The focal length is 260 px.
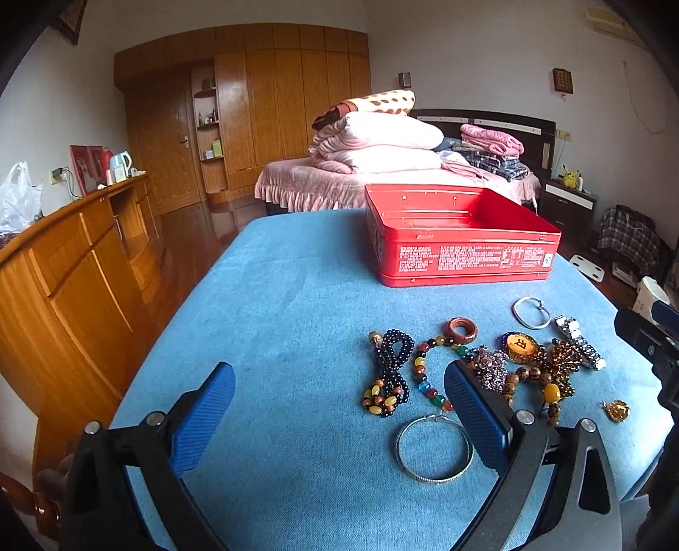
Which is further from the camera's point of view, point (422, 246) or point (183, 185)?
point (183, 185)

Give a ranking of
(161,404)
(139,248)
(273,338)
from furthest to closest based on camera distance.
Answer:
(139,248) → (273,338) → (161,404)

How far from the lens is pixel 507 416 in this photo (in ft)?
0.207

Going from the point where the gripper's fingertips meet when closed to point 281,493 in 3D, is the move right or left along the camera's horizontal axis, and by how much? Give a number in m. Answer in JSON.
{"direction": "left", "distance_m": 0.033}

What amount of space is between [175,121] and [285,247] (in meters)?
3.807

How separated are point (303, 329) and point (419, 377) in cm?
11.1

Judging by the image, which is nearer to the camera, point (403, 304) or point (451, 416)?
point (451, 416)

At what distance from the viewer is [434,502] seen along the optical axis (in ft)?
0.335

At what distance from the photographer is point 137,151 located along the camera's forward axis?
2.438 meters

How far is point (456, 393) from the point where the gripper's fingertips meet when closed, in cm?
6.1

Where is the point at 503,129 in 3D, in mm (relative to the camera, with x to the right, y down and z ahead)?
(1644, -1609, 1866)

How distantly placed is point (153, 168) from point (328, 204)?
3.215m

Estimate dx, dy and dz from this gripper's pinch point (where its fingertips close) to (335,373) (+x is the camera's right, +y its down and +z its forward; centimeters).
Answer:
(-0.2, 3.0, 6.1)

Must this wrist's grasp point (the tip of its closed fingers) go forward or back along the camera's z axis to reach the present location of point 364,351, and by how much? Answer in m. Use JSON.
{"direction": "forward", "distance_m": 0.078}

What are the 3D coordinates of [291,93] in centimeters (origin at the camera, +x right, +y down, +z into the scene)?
(-64.3, -261.4, 272.2)

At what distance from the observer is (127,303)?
89.7 cm

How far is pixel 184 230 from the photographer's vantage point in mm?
2302

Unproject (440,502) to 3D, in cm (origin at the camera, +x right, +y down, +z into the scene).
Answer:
(5.7, 12.0, 10.1)

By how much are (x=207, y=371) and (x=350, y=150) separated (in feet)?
4.012

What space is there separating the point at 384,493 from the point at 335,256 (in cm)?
29.0

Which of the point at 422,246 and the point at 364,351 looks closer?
the point at 364,351

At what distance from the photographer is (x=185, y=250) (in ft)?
5.996

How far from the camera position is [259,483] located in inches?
4.66

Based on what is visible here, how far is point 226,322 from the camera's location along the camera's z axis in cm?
24.8

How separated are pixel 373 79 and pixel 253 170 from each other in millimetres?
2353

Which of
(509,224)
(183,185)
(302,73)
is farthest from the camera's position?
(183,185)

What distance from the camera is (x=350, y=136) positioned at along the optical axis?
1055mm
